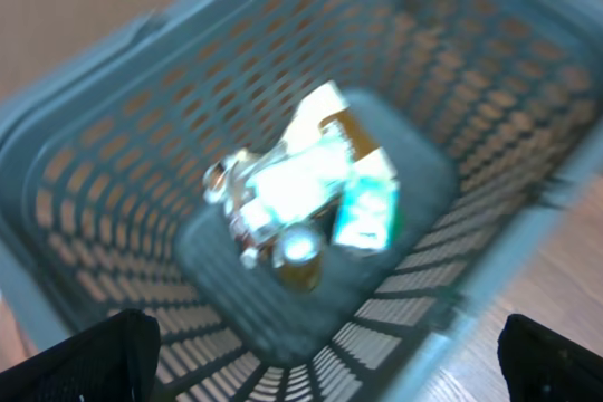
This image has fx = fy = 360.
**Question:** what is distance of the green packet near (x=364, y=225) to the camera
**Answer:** About 35.8 centimeters.

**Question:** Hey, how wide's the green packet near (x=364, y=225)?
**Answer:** About 5.6 centimeters.

